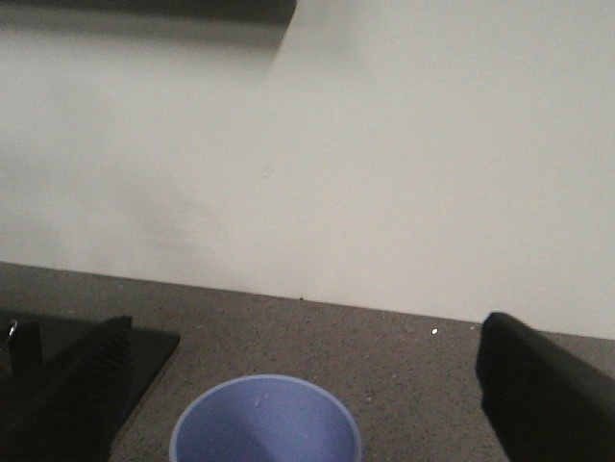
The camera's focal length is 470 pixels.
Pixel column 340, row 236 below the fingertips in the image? No.
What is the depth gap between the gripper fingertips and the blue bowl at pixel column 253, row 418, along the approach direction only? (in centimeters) Estimated 10.1 cm.
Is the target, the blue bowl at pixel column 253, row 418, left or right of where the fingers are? Should be left.
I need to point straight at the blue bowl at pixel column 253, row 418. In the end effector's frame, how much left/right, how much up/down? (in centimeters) Move 3.0 cm to the left and 11.6 cm down.
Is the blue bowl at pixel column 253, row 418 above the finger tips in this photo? No.
